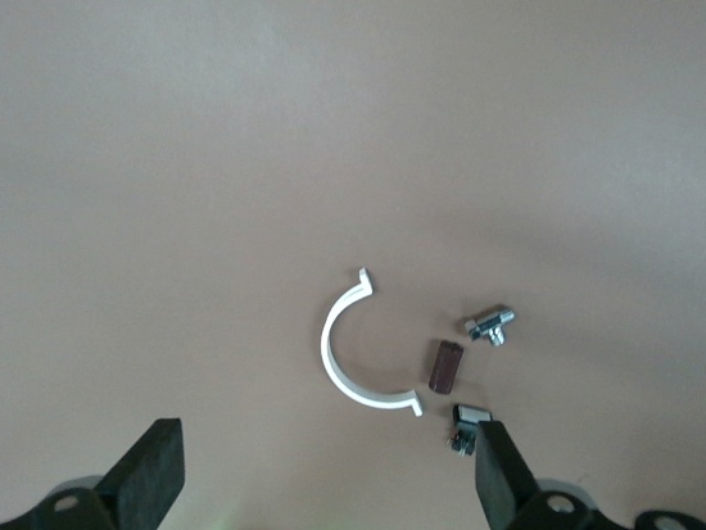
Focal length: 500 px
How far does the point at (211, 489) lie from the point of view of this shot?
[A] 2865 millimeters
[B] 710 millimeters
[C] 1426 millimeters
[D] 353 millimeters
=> B
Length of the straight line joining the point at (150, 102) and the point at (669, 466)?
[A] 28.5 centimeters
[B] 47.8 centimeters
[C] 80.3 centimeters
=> C
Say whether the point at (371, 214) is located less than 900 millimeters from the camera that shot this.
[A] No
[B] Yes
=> B
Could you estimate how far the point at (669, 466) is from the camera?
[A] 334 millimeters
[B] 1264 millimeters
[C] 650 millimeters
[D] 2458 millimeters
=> C
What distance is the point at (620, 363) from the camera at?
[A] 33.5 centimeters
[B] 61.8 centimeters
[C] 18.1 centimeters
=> B
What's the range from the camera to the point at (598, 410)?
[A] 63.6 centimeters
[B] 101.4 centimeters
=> A
